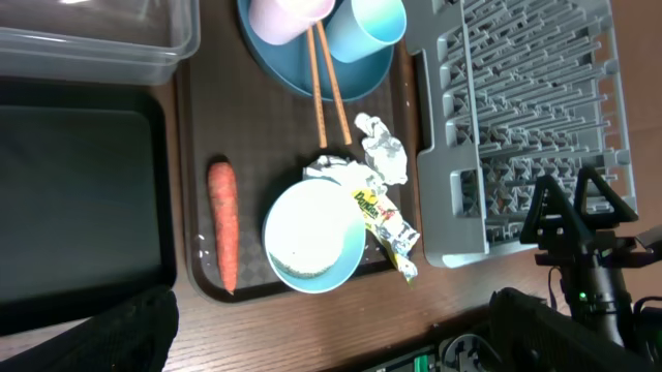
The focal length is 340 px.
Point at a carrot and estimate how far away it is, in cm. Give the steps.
Pixel: (221, 174)
Edges: (219, 163), (235, 288)
Size in pixels = sqrt((235 - 219)^2 + (288 - 163)^2) = 126 px
Physical size: about 12.8 cm
Distance = focal length * physical size / size in pixels = 340 * 12.8 / 126 = 34.5 cm
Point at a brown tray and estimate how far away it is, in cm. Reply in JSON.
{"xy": [246, 120], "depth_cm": 37.4}
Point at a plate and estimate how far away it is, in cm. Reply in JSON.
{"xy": [283, 61], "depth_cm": 39.8}
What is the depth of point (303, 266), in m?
0.377
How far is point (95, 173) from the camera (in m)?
0.298
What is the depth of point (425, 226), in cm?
49.4
